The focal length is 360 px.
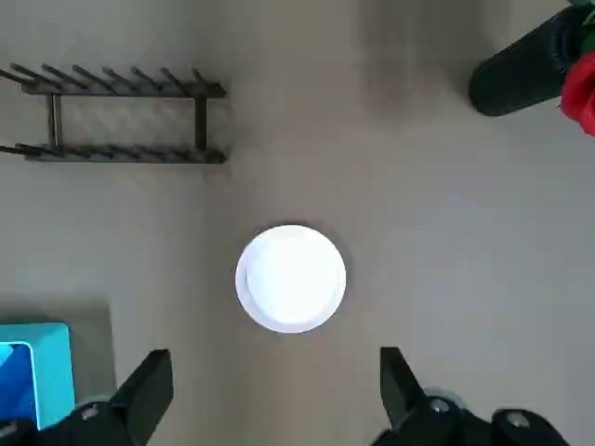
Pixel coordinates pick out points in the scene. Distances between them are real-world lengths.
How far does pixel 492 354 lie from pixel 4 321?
85.7cm

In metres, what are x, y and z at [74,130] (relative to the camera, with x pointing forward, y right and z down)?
(0.584, -0.366, -0.154)

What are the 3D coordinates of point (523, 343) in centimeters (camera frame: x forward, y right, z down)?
(64.9, 40.9, 21.6)

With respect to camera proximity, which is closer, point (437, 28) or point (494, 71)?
point (494, 71)

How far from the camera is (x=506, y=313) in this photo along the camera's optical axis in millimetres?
642

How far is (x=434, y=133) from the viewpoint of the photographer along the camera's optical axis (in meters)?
0.606

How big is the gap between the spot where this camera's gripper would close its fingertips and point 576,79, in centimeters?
37.3

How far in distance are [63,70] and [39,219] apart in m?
0.248

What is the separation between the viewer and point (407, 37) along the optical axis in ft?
1.931

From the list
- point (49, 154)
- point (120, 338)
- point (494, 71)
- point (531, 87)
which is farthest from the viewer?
point (120, 338)

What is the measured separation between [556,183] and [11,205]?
0.927 metres

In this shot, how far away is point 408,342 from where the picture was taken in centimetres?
64.1

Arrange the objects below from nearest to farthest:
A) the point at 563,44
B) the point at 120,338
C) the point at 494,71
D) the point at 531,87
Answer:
1. the point at 563,44
2. the point at 531,87
3. the point at 494,71
4. the point at 120,338

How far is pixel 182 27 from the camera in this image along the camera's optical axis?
0.574 meters

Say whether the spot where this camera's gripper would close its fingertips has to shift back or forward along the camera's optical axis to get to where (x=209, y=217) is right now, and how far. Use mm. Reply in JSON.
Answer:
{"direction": "forward", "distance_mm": 451}

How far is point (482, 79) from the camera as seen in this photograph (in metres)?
0.559

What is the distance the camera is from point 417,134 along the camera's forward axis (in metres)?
0.605

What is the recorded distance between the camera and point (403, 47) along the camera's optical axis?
23.23 inches

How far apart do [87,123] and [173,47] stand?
186mm

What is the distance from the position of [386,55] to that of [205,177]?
1.183 feet

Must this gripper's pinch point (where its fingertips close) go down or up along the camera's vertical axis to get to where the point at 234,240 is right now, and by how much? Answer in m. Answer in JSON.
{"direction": "up", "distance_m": 0.028}

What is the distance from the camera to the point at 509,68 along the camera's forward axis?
19.33 inches

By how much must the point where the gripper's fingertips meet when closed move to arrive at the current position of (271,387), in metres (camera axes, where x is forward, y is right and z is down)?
(0.485, -0.041, 0.237)

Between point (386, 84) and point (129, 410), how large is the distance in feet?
1.970

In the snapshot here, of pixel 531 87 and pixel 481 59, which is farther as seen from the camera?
pixel 481 59

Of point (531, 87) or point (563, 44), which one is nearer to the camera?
point (563, 44)

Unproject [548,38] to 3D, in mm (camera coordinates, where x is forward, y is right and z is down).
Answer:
(419, 293, -218)
